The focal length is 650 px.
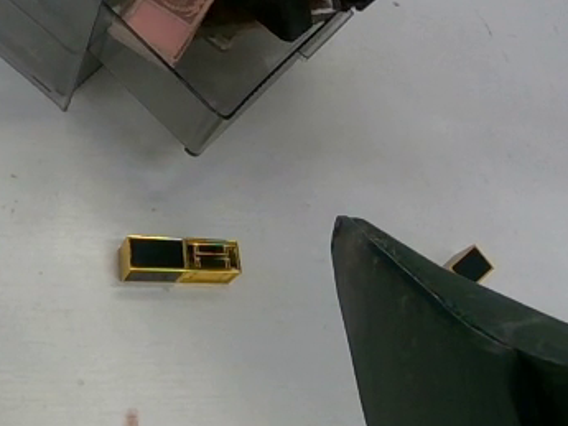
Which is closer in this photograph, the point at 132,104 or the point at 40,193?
the point at 40,193

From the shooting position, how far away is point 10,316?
36.1 cm

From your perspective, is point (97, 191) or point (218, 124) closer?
point (218, 124)

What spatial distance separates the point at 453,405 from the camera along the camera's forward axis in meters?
0.092

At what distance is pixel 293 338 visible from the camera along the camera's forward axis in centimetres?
44.2

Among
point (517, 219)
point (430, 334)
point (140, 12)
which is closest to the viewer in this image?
point (430, 334)

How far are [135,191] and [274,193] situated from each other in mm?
106

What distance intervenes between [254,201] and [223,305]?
0.084m

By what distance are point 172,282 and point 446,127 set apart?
309 millimetres

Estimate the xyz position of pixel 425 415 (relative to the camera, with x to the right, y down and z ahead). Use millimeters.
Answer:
(20, 29, 102)

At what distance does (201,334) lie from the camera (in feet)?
1.350

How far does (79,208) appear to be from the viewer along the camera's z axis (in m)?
0.408

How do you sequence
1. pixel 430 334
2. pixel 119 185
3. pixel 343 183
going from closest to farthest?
pixel 430 334 → pixel 119 185 → pixel 343 183

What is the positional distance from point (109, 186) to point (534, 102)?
448 millimetres

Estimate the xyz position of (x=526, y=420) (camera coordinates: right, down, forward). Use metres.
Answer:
(0.025, 0.021, 0.074)

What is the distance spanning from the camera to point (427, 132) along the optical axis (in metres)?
0.585

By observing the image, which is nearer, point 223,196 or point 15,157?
point 15,157

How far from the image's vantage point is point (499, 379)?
7.9cm

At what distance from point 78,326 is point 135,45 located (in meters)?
0.170

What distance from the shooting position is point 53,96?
42.8 cm

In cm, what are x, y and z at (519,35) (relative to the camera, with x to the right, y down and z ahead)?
(24.7, -19.0, 71.7)

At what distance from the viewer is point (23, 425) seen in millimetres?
342

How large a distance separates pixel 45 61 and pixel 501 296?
378 millimetres
